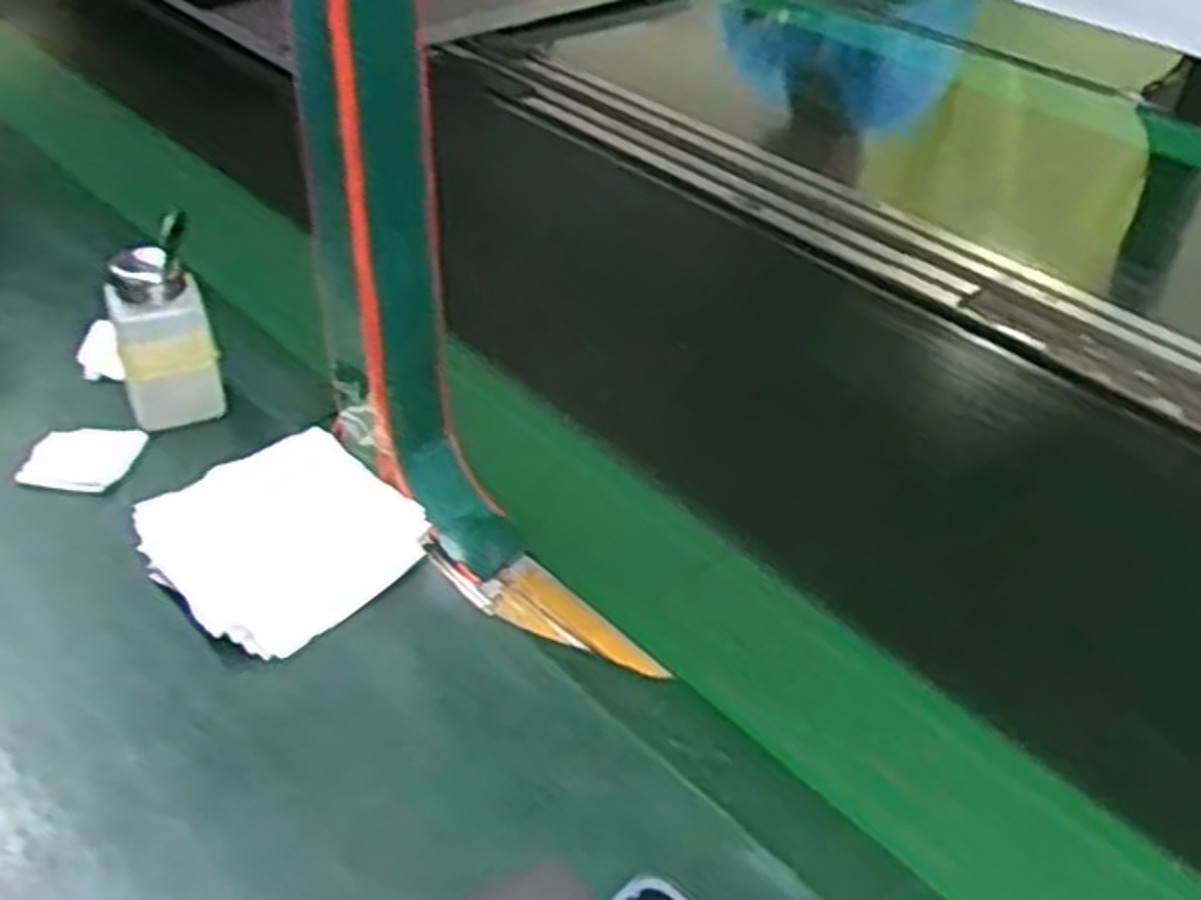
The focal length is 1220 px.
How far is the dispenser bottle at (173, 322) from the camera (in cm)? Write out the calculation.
Edges: (166, 213), (215, 419)
True span ≈ 11.9 cm
Span in the image = √((215 - 166)² + (419 - 213)²) = 212 px
Depth = focal length · true span / span in the image = 1220 · 11.9 / 212 = 68.5 cm
